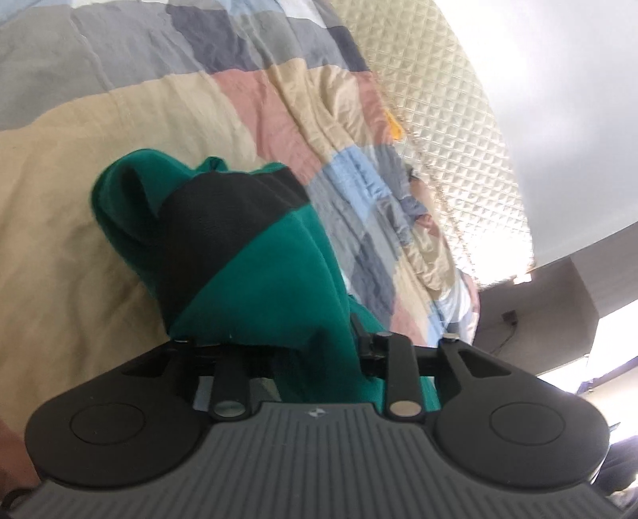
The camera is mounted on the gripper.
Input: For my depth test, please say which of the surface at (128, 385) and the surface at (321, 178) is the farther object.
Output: The surface at (321, 178).
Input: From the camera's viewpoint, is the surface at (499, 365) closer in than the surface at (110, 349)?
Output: Yes.
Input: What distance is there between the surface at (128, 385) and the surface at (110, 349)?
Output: 0.162 m.
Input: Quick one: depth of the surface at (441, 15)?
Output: 0.784 m.
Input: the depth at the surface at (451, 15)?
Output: 0.827 m.
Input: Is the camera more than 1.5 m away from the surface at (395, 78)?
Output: No.
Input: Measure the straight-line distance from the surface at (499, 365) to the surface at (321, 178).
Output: 0.538 m.
